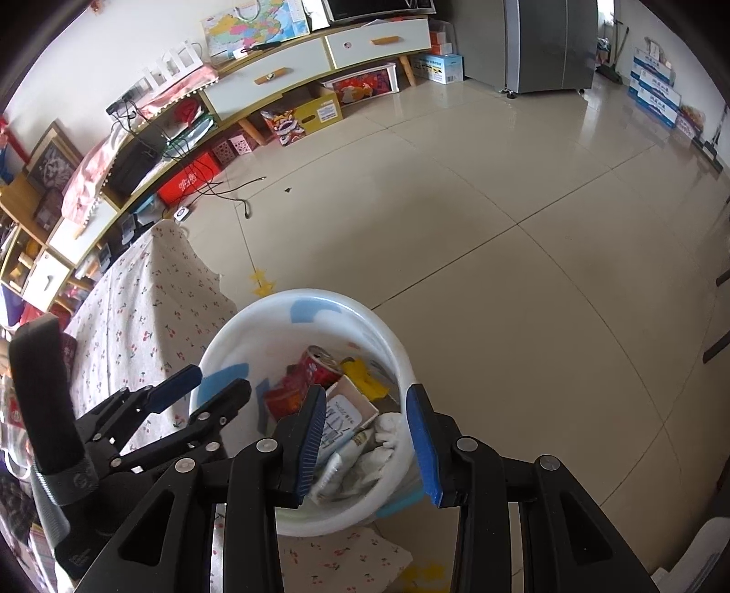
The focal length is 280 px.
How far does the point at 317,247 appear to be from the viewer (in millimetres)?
637

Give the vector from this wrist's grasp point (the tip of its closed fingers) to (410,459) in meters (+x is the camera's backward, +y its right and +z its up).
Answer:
(-0.028, 0.026, -0.048)

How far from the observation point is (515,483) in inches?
2.46

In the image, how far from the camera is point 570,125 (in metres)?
0.71

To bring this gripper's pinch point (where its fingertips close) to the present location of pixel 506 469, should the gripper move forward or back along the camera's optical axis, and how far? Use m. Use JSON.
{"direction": "back", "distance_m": 0.061}

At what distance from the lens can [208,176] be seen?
35.88 inches

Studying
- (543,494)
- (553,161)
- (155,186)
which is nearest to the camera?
(543,494)

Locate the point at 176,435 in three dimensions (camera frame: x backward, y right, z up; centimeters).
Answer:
(-11.0, -9.6, -5.8)

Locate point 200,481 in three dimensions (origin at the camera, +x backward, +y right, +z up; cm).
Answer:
(-6.1, -4.8, -4.6)

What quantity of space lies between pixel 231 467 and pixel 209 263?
0.79 meters

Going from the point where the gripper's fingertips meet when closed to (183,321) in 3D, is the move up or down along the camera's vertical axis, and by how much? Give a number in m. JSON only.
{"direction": "up", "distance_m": 0.036}

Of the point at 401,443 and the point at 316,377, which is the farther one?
the point at 316,377

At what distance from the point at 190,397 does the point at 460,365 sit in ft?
1.36

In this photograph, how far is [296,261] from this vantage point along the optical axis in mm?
634

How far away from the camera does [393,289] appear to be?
55.4 cm

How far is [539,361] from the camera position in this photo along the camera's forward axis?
0.44 metres

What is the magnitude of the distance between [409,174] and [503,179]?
258 mm

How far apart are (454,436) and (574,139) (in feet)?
3.92

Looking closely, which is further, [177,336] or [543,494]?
[177,336]

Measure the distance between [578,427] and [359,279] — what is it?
0.53 m

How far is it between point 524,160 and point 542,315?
519 millimetres

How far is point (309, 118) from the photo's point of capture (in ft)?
2.73

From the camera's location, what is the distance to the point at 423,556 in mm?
349

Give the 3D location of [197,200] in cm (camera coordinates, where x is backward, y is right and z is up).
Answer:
(-88.2, -66.4, 47.3)

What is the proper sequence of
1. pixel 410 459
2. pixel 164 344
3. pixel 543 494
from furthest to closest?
pixel 164 344 > pixel 410 459 > pixel 543 494

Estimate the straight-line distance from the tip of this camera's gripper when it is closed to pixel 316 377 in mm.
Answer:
144
